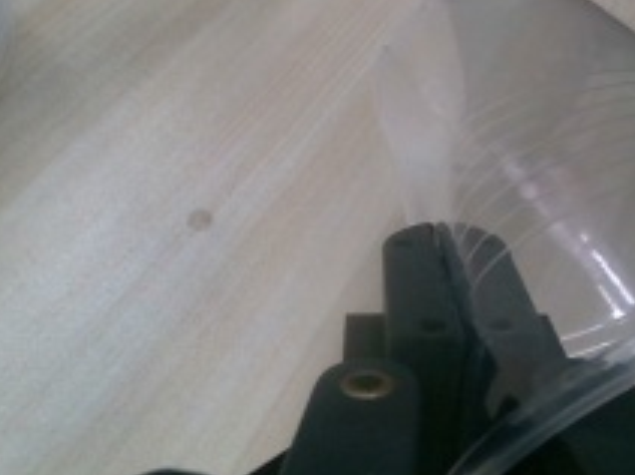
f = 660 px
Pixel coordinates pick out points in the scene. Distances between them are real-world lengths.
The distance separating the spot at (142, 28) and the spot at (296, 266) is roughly 8.6 cm.
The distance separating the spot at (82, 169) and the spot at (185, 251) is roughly 3.4 cm.
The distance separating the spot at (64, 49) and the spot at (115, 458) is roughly 11.3 cm.
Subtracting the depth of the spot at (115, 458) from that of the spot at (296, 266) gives 3.2 cm.
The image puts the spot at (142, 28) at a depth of 20.1 cm.
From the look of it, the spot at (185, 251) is 17.5 cm from the camera.
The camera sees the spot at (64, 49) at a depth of 19.0 cm.
